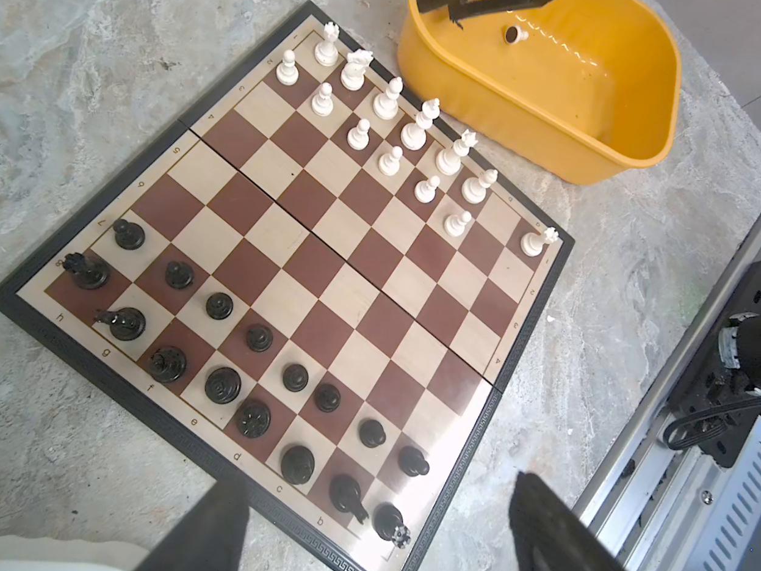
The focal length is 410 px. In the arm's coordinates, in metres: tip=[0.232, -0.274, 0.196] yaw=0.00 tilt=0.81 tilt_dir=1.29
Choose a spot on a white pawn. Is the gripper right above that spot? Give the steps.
White pawn: pixel (536, 240)
Where the gripper would land: (297, 435)
Offset right in the image ≈ 0.182 m
Offset up in the image ≈ 0.132 m
Image right, in the arm's axes = (cos(yaw), sin(yaw)) = (cos(0.00), sin(0.00)) = (1.000, 0.000)
Image up, in the arm's axes = (-sin(yaw), cos(yaw)) = (0.000, 1.000)
Move = offset right · image right + offset up · image up = 0.182 · (1.000, 0.000) + 0.132 · (0.000, 1.000) = (0.182, 0.132) m
New position = tip + move = (0.232, -0.274) + (0.182, 0.132) = (0.414, -0.142) m
Length of the move = √(0.182² + 0.132²) = 0.225 m
Lined up (within 0.02 m)? 0.225 ≥ 0.02, so no
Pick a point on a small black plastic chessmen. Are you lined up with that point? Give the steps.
Small black plastic chessmen: pixel (88, 270)
Where the gripper would land: (297, 435)
Offset right in the image ≈ -0.121 m
Offset up in the image ≈ 0.085 m
Image right, in the arm's axes = (cos(yaw), sin(yaw)) = (cos(0.00), sin(0.00)) = (1.000, 0.000)
Image up, in the arm's axes = (-sin(yaw), cos(yaw)) = (0.000, 1.000)
Move = offset right · image right + offset up · image up = -0.121 · (1.000, 0.000) + 0.085 · (0.000, 1.000) = (-0.121, 0.085) m
New position = tip + move = (0.232, -0.274) + (-0.121, 0.085) = (0.111, -0.189) m
Length of the move = √((-0.121)² + 0.085²) = 0.148 m
Lined up (within 0.02 m)? 0.148 ≥ 0.02, so no
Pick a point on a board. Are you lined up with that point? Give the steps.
Board: pixel (401, 308)
Where the gripper would land: (297, 435)
Offset right in the image ≈ 0.069 m
Offset up in the image ≈ 0.076 m
Image right, in the arm's axes = (cos(yaw), sin(yaw)) = (cos(0.00), sin(0.00)) = (1.000, 0.000)
Image up, in the arm's axes = (-sin(yaw), cos(yaw)) = (0.000, 1.000)
Move = offset right · image right + offset up · image up = 0.069 · (1.000, 0.000) + 0.076 · (0.000, 1.000) = (0.069, 0.076) m
New position = tip + move = (0.232, -0.274) + (0.069, 0.076) = (0.301, -0.198) m
Length of the move = √(0.069² + 0.076²) = 0.103 m
Lined up (within 0.02 m)? 0.103 ≥ 0.02, so no
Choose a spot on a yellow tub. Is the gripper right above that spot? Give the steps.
Yellow tub: pixel (572, 94)
Where the gripper would land: (297, 435)
Offset right in the image ≈ 0.258 m
Offset up in the image ≈ 0.289 m
Image right, in the arm's axes = (cos(yaw), sin(yaw)) = (cos(0.00), sin(0.00)) = (1.000, 0.000)
Image up, in the arm's axes = (-sin(yaw), cos(yaw)) = (0.000, 1.000)
Move = offset right · image right + offset up · image up = 0.258 · (1.000, 0.000) + 0.289 · (0.000, 1.000) = (0.258, 0.289) m
New position = tip + move = (0.232, -0.274) + (0.258, 0.289) = (0.490, 0.015) m
Length of the move = √(0.258² + 0.289²) = 0.387 m
Lined up (within 0.02 m)? 0.387 ≥ 0.02, so no
